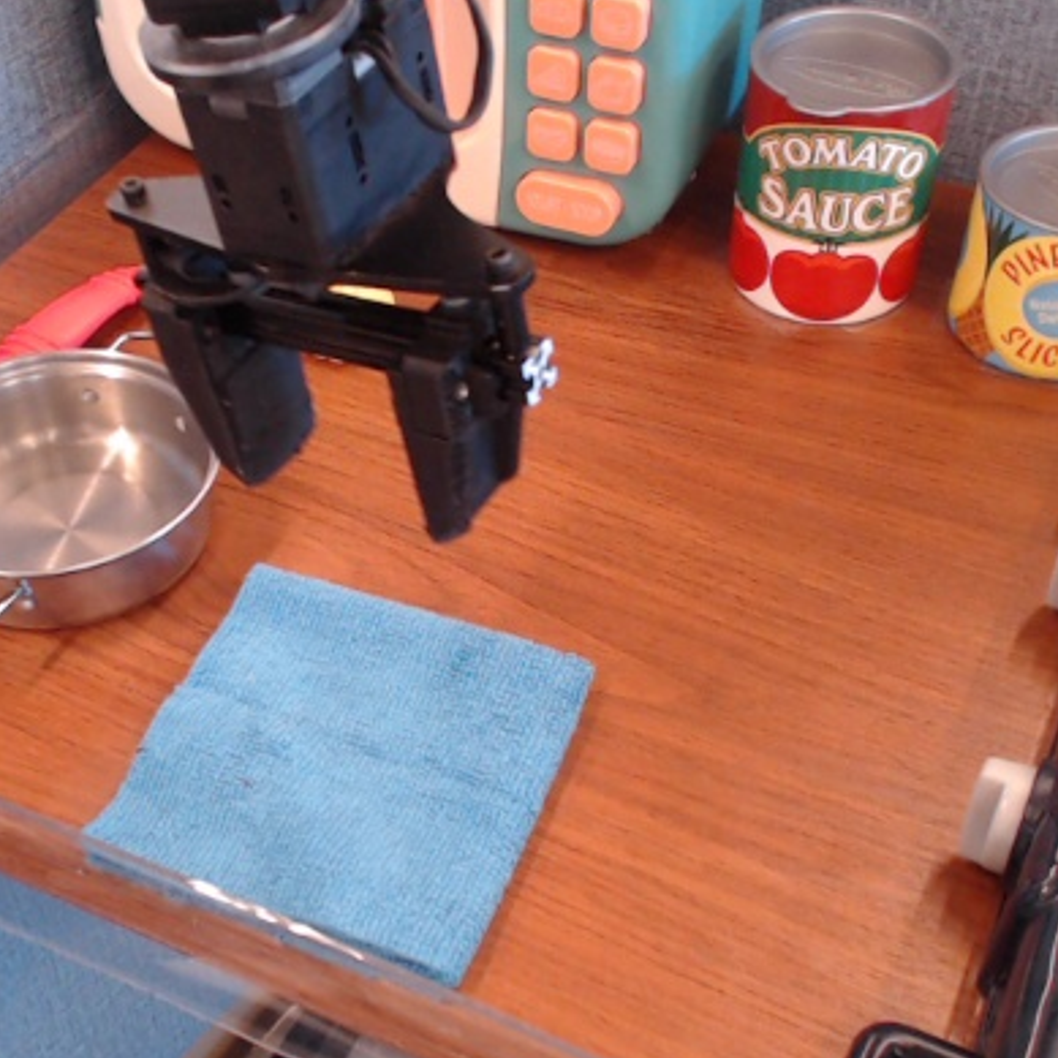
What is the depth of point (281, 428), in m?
0.379
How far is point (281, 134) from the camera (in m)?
0.295
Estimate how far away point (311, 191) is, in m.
0.303
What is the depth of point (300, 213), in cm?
30.7
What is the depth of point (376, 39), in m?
0.306
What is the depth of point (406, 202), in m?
0.326
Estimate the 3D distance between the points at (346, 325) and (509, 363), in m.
0.039
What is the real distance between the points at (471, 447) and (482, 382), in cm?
1.3
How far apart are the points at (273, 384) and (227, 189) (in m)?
0.066
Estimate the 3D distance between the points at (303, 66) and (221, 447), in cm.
10.3
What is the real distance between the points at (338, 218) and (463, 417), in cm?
4.4
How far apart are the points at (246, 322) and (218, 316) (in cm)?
0.6
